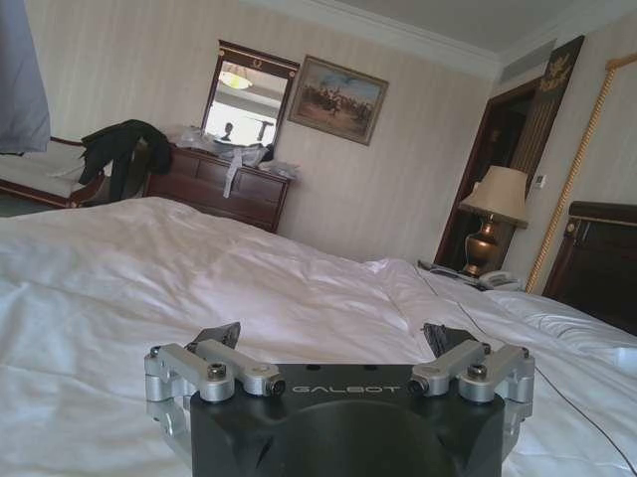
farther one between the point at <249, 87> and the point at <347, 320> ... the point at <249, 87>
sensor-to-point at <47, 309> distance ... 0.6 metres
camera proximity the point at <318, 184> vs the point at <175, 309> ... the point at <175, 309>
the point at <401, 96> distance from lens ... 3.7 metres
